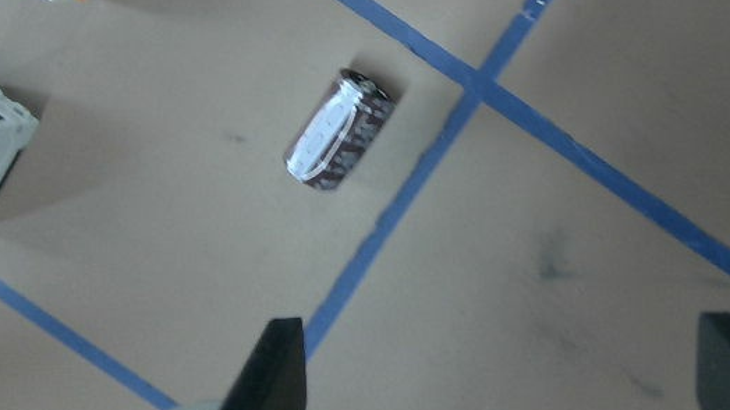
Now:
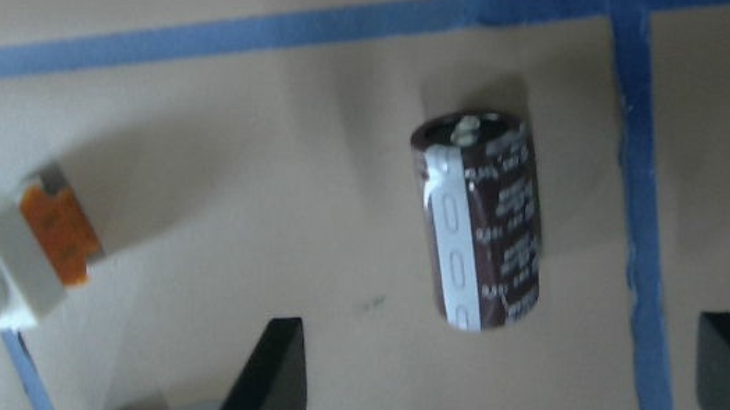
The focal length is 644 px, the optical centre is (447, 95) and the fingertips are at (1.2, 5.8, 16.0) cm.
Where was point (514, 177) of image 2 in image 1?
[374, 122]
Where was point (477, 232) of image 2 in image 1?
[340, 131]
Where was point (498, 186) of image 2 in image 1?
[366, 119]
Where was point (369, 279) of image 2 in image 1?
[245, 124]
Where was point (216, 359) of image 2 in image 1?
[108, 103]
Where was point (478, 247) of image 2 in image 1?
[335, 139]
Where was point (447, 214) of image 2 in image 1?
[332, 114]
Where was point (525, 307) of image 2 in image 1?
[328, 187]
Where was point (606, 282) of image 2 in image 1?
[367, 211]
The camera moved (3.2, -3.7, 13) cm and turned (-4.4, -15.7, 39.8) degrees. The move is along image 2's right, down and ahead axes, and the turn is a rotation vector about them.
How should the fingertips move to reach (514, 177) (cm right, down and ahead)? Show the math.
Match in image 1: (374, 122)
Lens distortion: small
Without the rotation = (374, 122) rotated by (4.4, 15.7, -39.8) degrees = (556, 57)
Disparity in y = 57 - 177 = -120 px
Pixels from centre = 57 - 95 = -38 px
Depth = (focal length × move down - pixels from centre × move ahead) / disparity = (644 × (-3.7) - (-38) × 13) / (-120) = (-2382.8 - (-494)) / (-120) = -1888.8 / (-120) = 15.7 cm
Right of the camera = (x - centre x) × depth / focal length = (514 - 447) × 15.7 / 644 = 1.6 cm
Down from the camera = (y - centre y) × depth / focal length = (177 - 95) × 15.7 / 644 = 2.0 cm
Offset = (right, down, depth) - fingertips = (1.6, 2.0, 15.7) - (1.2, 5.8, 16.0) = (0.4, -3.8, -0.3) cm
Would the fingertips close on that exact spot? no
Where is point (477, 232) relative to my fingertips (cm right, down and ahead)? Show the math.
Match in image 1: (340, 131)
Lens distortion: small
Without the rotation = (340, 131) rotated by (4.4, 15.7, -39.8) degrees = (535, 86)
Disparity in y = 86 - 232 = -146 px
Pixels from centre = 86 - 95 = -9 px
Depth = (focal length × move down - pixels from centre × move ahead) / disparity = (644 × (-3.7) - (-9) × 13) / (-146) = (-2382.8 - (-117)) / (-146) = -2265.8 / (-146) = 15.5 cm
Right of the camera = (x - centre x) × depth / focal length = (477 - 447) × 15.5 / 644 = 0.7 cm
Down from the camera = (y - centre y) × depth / focal length = (232 - 95) × 15.5 / 644 = 3.3 cm
Offset = (right, down, depth) - fingertips = (0.7, 3.3, 15.5) - (1.2, 5.8, 16.0) = (-0.5, -2.5, -0.5) cm
Would the fingertips close on that exact spot? no
